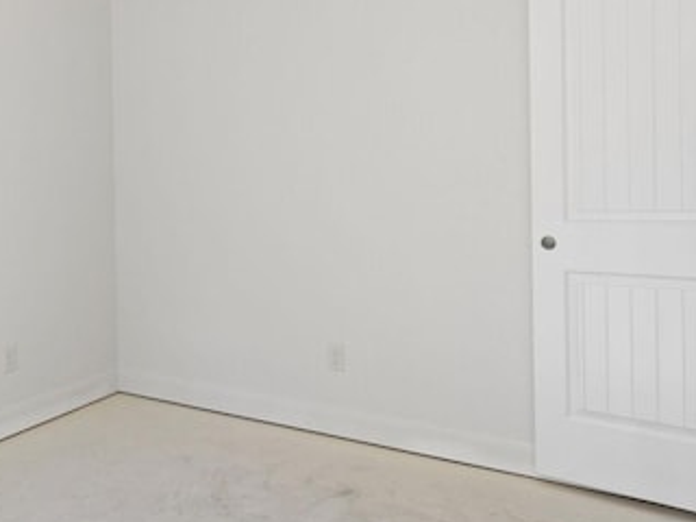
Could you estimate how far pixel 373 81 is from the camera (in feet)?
9.94

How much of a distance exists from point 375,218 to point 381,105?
19.5 inches

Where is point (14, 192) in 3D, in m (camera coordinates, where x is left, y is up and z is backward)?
(1.58, 0.32, -3.04)

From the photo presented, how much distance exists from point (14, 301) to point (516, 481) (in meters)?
2.30

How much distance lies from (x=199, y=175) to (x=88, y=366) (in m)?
1.18

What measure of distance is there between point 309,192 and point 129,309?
4.18 ft

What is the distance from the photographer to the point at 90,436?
3.08 metres

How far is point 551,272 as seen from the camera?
275 cm

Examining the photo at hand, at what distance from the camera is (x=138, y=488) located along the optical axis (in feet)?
8.51

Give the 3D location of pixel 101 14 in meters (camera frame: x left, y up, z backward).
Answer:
(1.33, 1.34, -3.49)

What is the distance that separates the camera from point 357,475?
2842 millimetres

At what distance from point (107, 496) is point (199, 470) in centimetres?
40

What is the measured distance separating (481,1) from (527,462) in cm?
183

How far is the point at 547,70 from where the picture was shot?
266cm

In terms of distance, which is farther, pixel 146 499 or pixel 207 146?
pixel 207 146

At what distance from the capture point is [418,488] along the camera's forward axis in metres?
2.75

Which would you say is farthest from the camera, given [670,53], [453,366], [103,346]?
[103,346]

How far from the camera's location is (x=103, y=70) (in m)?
3.53

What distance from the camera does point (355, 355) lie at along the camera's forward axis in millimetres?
3196

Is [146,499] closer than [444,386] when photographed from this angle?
Yes

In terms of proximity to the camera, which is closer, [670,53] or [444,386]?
[670,53]

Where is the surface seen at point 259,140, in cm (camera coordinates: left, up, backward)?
(43, 59, -330)

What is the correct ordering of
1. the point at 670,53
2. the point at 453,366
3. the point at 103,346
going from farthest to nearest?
the point at 103,346 > the point at 453,366 > the point at 670,53
